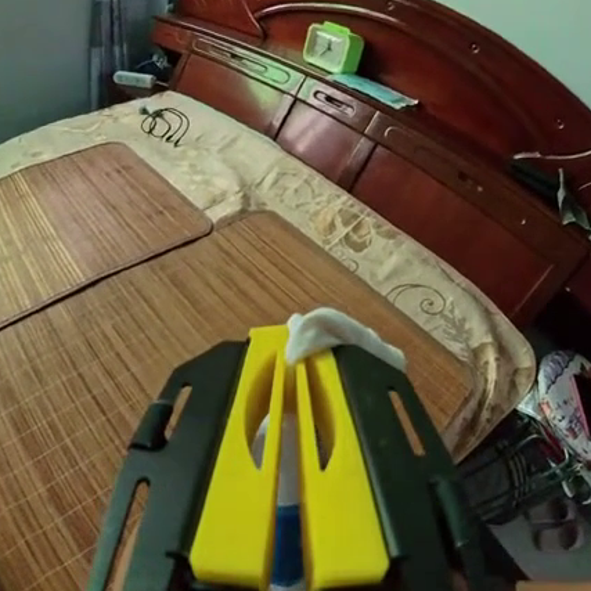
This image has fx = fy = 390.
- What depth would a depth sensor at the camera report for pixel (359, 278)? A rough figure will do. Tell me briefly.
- The camera is separated from pixel (359, 278) by 166 centimeters.
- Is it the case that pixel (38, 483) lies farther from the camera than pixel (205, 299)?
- Nope
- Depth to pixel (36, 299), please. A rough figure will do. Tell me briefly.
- From where the picture was taken, pixel (36, 299) is about 120 centimeters away.
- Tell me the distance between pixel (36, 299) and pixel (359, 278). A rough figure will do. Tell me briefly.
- A string stretched from pixel (36, 299) to pixel (359, 278) would measure 128 centimeters.
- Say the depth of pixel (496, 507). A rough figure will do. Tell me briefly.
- Pixel (496, 507) sits 163 centimeters from the camera.
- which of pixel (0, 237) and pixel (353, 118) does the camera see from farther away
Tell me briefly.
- Between pixel (0, 237) and pixel (353, 118), the object deeper in the scene is pixel (353, 118).
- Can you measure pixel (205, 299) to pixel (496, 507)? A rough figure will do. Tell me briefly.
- From pixel (205, 299) to pixel (496, 507) it is 172 centimeters.
